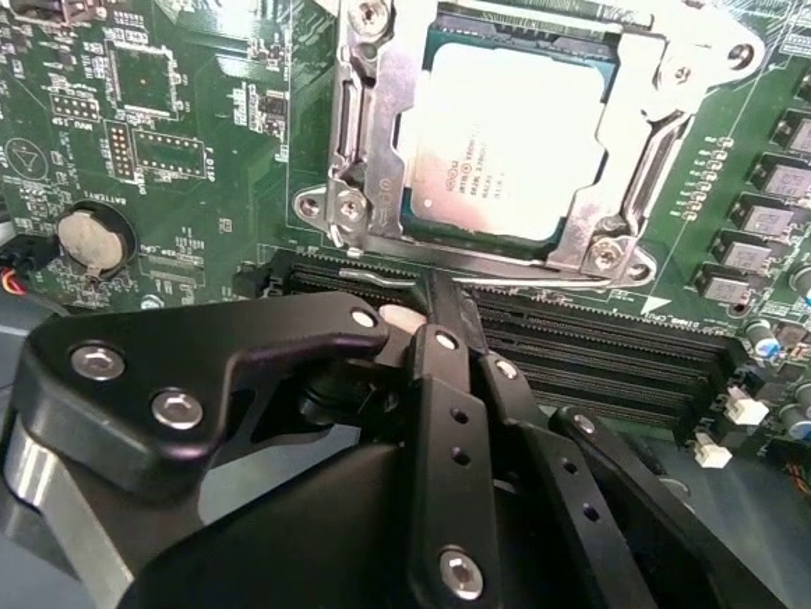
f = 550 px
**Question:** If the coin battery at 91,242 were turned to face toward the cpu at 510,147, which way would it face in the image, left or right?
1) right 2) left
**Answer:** 1

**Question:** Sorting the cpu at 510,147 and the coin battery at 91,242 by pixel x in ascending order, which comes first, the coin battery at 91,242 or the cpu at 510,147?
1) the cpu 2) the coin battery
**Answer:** 2

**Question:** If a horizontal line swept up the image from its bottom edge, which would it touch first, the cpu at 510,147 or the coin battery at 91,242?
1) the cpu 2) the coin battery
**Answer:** 2

